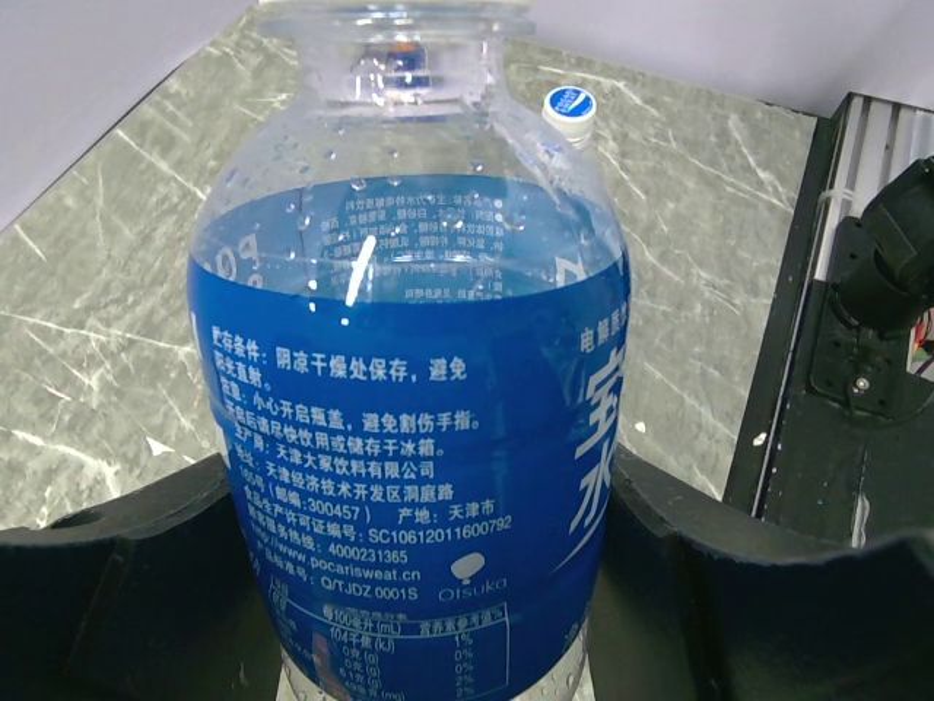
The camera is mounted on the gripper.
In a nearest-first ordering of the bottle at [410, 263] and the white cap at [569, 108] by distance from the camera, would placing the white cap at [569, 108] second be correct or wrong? Correct
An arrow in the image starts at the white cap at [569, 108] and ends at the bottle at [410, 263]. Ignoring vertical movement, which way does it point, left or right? Left
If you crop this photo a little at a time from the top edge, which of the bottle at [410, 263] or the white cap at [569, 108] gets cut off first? The white cap
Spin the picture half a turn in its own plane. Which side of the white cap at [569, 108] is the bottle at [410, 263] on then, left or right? Right
